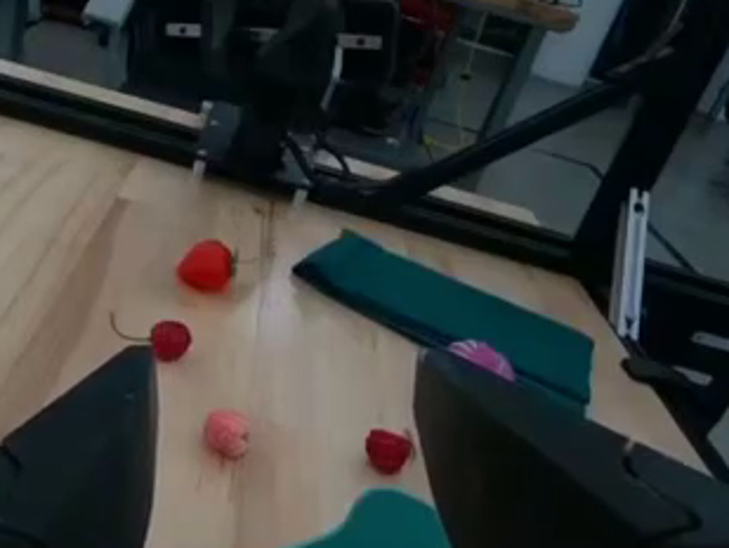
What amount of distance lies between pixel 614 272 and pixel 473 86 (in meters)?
3.02

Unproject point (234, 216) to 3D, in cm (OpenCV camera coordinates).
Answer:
(-12.2, -5.4, 70.4)

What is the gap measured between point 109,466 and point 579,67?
5.60 metres

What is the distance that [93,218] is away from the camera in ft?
1.97

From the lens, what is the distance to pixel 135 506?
8.6cm

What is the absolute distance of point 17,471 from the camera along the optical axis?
0.06 m

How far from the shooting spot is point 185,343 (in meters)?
0.48

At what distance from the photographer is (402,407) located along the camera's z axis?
1.725 feet

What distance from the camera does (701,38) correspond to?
2.423 feet

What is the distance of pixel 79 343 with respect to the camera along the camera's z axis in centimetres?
45.0

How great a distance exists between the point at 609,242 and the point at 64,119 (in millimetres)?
570

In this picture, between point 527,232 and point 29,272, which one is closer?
point 29,272

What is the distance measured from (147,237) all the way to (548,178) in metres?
3.35

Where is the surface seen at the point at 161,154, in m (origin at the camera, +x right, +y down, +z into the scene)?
(-0.211, -0.124, 0.771)

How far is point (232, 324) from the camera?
0.54 m

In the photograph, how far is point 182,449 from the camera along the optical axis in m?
0.41

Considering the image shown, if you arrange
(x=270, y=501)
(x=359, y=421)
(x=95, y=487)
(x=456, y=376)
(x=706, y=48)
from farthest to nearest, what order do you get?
(x=706, y=48)
(x=359, y=421)
(x=270, y=501)
(x=456, y=376)
(x=95, y=487)

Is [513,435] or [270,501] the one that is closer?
[513,435]

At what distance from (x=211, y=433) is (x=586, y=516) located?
36.3 cm

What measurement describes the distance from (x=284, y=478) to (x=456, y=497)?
33.6cm

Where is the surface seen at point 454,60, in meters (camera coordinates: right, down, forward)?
(0.388, -0.964, 3.562)

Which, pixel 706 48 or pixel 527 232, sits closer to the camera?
pixel 706 48

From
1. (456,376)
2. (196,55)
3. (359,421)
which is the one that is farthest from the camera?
(196,55)
